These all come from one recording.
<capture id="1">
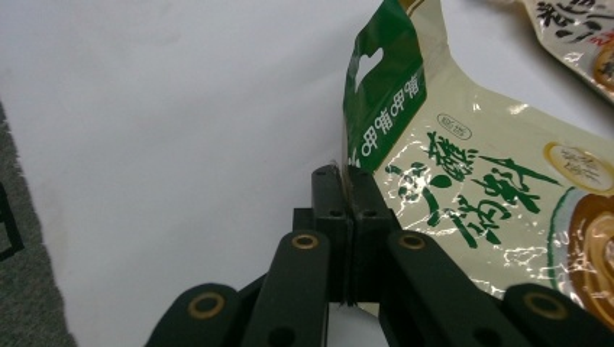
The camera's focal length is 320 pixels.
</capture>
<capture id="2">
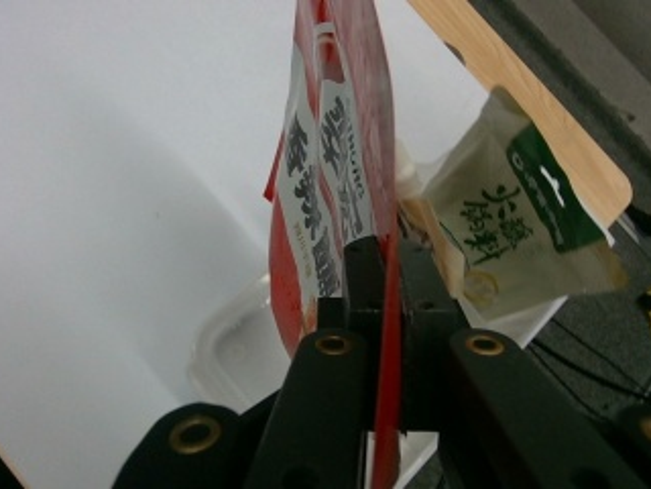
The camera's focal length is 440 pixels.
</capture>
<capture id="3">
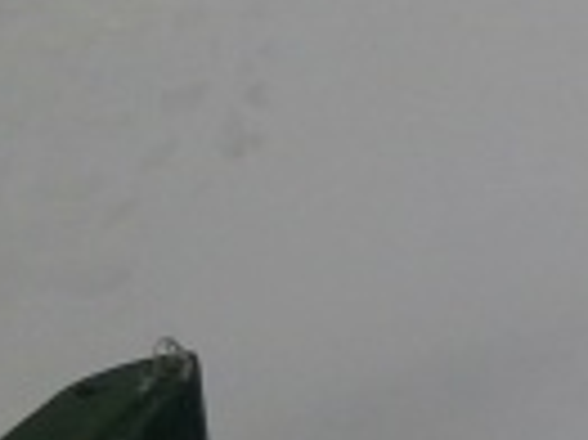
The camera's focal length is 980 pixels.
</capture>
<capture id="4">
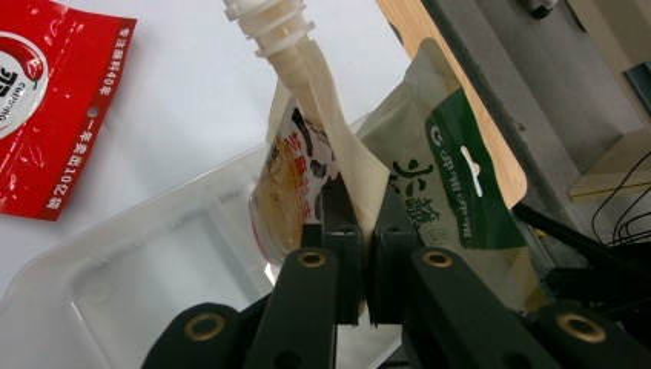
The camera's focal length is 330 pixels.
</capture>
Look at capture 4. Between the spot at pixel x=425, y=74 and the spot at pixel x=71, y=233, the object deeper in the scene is the spot at pixel x=71, y=233.
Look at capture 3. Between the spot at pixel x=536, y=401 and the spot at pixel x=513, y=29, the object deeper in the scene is the spot at pixel x=513, y=29.
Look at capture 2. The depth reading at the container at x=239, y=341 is 0.332m.
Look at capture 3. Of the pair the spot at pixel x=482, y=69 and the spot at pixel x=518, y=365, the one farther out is the spot at pixel x=482, y=69.
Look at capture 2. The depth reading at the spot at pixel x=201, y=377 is 0.319m.
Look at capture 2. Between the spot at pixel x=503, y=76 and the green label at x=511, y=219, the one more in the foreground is the green label at x=511, y=219.
